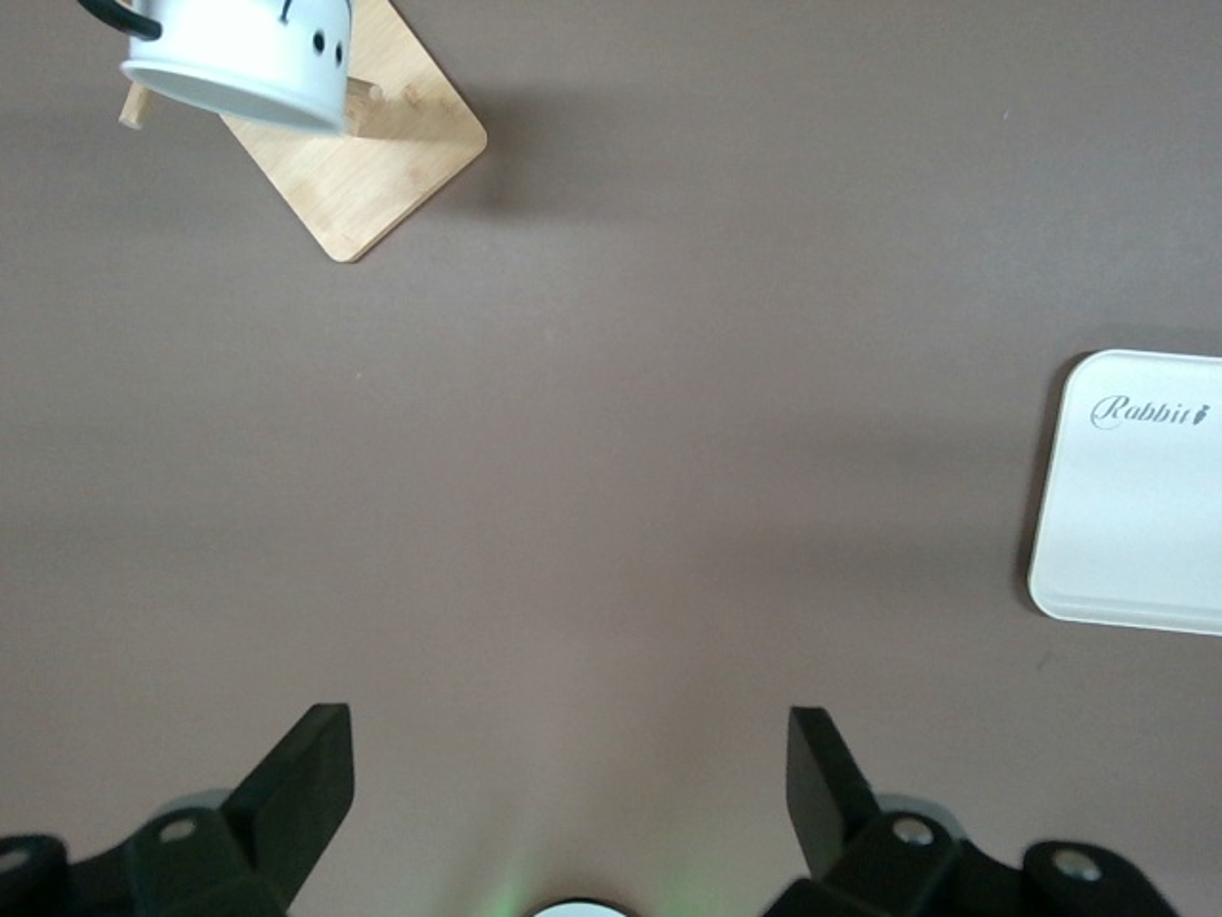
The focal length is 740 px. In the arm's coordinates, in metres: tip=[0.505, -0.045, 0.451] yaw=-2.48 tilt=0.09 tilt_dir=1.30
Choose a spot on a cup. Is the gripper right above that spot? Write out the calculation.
Cup: pixel (245, 54)
Spot straight below the gripper: (645, 463)
Offset right in the picture ≈ -0.154 m
Offset up in the picture ≈ 0.215 m
Picture right, in the arm's axes = (cos(yaw), sin(yaw)) = (cos(-2.48), sin(-2.48)) = (-0.789, -0.614)
Picture up, in the arm's axes = (-sin(yaw), cos(yaw)) = (0.614, -0.789)
Move = offset right * picture right + offset up * picture up = -0.154 * (-0.789, -0.614) + 0.215 * (0.614, -0.789) = (0.254, -0.075) m
New position = tip + move = (0.505, -0.045) + (0.254, -0.075) = (0.759, -0.120) m
Length of the move = sqrt(0.254^2 + (-0.075)^2) = 0.265 m
Lined up (within 0.02 m)? 0.265 >= 0.02, so no
